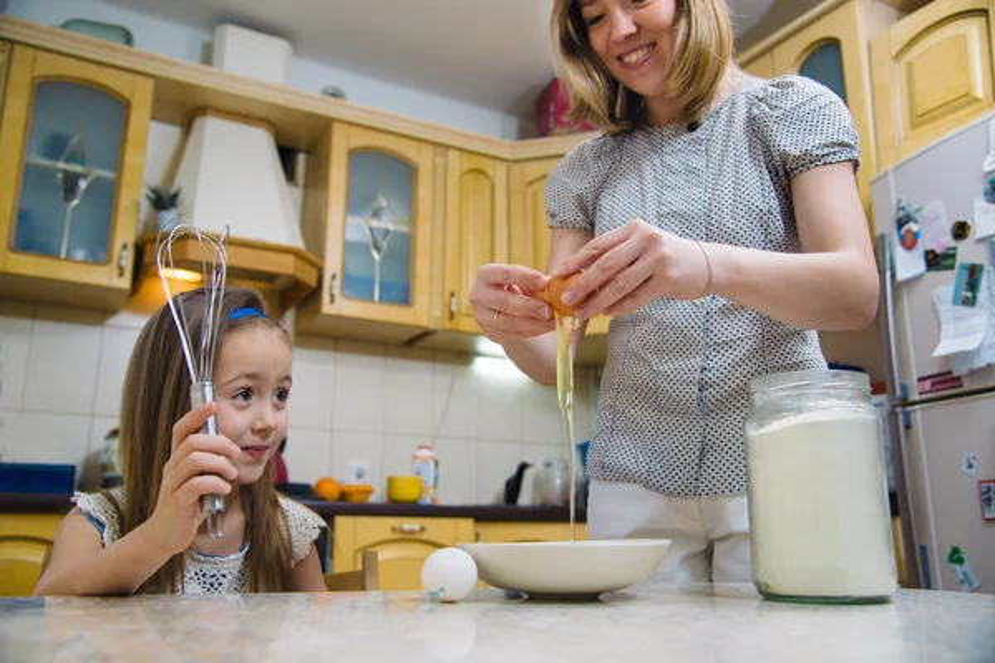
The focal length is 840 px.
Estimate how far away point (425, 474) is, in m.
2.781
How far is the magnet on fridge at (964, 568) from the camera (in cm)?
185.5
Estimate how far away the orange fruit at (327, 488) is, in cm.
263.7
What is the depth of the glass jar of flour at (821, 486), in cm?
60.1
